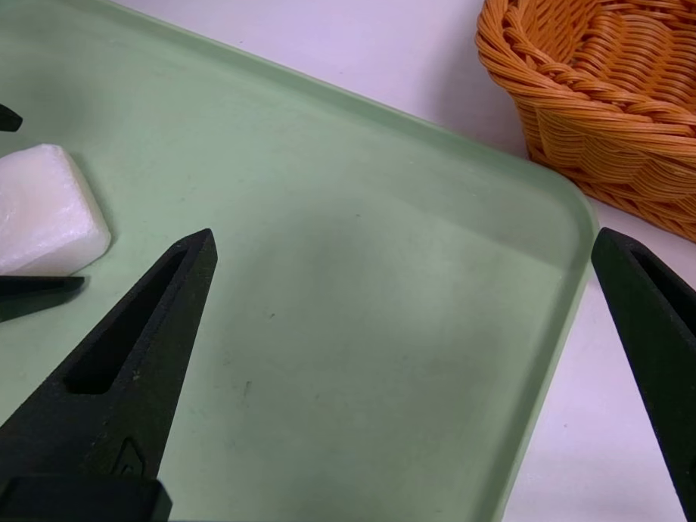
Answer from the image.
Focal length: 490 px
Check whether the distance from the camera to point x=271, y=72 is below 10 centimetres. True or false?
false
Distance between point x=118, y=422 and point x=348, y=382 please
Give it in cm.
14.1
How far is point x=335, y=337 from me, looking through this camera (cm)?
21.4
Assess if point x=348, y=382 is at a larger distance from the camera than point x=162, y=196. True or false?
false
Which sits closer to the camera, point x=442, y=129 or point x=118, y=422, in this frame?
point x=118, y=422
What is the depth value of point x=508, y=143 (cm)?
25.7
